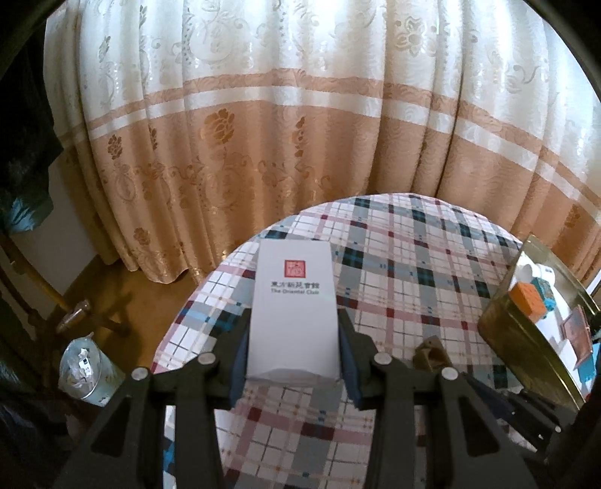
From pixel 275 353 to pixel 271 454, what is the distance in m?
0.080

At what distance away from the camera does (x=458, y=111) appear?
24.3 cm

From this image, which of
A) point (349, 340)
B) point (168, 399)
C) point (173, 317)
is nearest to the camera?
point (168, 399)

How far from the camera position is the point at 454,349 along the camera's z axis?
15.2 centimetres

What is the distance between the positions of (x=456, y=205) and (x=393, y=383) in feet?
1.330

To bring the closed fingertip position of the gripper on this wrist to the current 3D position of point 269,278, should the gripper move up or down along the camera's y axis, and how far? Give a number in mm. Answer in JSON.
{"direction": "up", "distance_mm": 24}

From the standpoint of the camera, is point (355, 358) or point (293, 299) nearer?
point (355, 358)

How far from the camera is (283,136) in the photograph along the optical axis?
349 mm

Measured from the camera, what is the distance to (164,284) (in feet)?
2.955

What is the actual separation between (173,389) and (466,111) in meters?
0.454

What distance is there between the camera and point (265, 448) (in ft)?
0.338

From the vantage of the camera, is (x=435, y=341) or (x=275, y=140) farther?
(x=275, y=140)

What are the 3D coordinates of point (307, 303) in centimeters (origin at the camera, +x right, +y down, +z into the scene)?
(0.6, 2.2, 10.6)

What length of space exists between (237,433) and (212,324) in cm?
8.3

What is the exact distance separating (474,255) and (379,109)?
261 millimetres

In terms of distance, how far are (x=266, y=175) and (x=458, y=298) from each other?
0.460 metres

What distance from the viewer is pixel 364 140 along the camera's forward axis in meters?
0.334

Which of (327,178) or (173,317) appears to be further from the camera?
(173,317)

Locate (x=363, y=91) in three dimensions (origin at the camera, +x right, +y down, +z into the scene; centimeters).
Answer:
(11.0, -26.0, 28.1)

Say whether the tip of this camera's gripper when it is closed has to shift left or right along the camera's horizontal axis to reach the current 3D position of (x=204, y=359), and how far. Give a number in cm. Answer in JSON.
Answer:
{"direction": "left", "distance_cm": 3.3}

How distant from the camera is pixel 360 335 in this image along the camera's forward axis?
9.2 centimetres

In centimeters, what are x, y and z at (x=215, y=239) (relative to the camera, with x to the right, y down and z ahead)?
(-20.8, -4.8, 58.2)

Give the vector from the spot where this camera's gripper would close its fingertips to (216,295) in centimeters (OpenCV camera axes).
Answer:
(-6.4, -0.3, 5.2)

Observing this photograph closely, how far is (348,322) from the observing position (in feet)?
0.332

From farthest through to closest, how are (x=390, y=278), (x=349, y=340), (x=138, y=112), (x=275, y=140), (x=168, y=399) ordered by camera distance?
(x=138, y=112) → (x=275, y=140) → (x=390, y=278) → (x=349, y=340) → (x=168, y=399)

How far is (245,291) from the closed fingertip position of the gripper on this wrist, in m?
0.069

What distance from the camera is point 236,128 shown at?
1.410 feet
